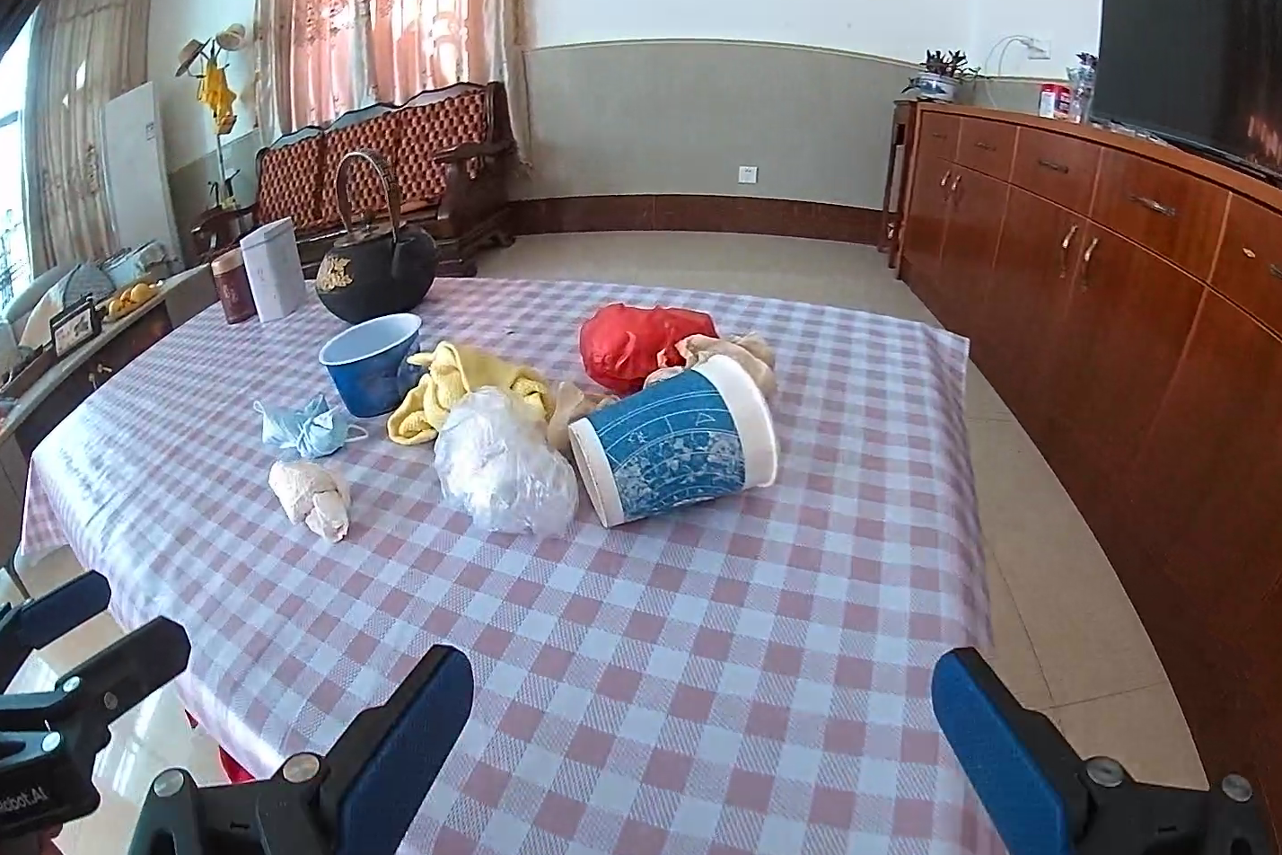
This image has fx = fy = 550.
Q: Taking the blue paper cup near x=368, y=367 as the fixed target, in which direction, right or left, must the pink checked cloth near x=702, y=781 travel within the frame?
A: left
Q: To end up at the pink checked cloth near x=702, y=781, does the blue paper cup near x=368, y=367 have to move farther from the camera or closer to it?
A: closer
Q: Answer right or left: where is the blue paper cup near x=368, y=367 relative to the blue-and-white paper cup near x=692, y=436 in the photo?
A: left
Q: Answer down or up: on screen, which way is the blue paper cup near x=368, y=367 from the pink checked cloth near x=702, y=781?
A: up
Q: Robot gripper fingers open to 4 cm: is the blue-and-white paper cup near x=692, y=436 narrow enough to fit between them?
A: no
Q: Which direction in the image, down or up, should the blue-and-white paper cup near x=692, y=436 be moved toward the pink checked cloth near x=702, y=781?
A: down
